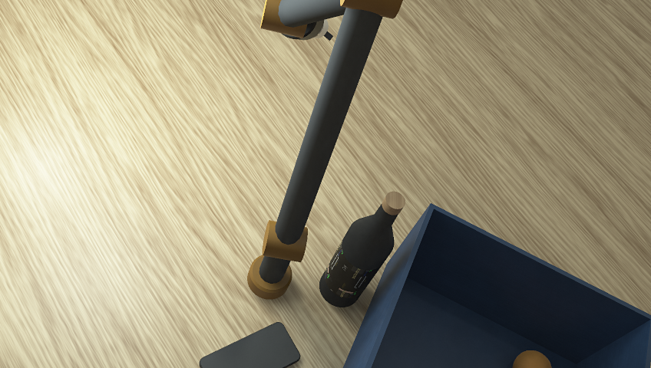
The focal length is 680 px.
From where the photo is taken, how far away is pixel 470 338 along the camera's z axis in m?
1.229

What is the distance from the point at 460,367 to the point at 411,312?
4.94 inches

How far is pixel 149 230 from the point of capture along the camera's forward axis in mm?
1190

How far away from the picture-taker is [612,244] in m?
1.442

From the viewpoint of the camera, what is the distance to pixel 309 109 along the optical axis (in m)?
1.434

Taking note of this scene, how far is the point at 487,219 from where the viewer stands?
1393 millimetres

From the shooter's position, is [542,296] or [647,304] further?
[647,304]

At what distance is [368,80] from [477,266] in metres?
0.545

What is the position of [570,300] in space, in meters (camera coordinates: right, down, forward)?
(0.405, 0.193, 1.127)

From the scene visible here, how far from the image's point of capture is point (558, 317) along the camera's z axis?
117.4 centimetres

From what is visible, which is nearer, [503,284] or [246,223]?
[503,284]

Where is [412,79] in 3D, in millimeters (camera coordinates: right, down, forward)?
(199, -240, 1562)

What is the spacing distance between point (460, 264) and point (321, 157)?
1.270 ft

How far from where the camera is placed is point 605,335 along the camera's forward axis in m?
1.158

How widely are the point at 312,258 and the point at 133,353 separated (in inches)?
13.81

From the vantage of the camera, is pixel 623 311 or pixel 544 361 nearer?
pixel 623 311

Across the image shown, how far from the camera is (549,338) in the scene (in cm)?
123.0
